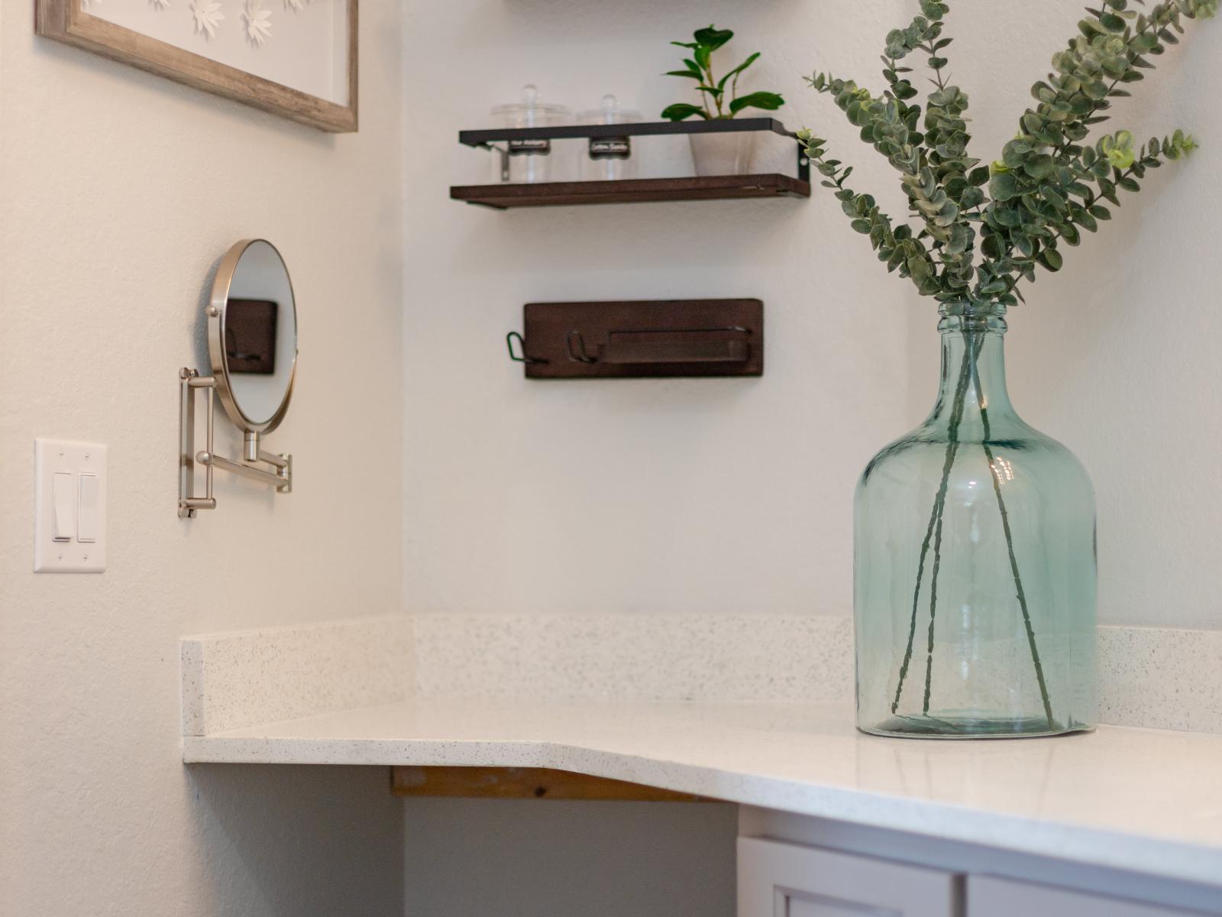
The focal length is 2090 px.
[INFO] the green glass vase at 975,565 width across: 0.7 ft
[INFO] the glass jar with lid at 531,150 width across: 0.2 ft
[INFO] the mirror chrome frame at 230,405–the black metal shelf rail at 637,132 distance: 1.7 ft
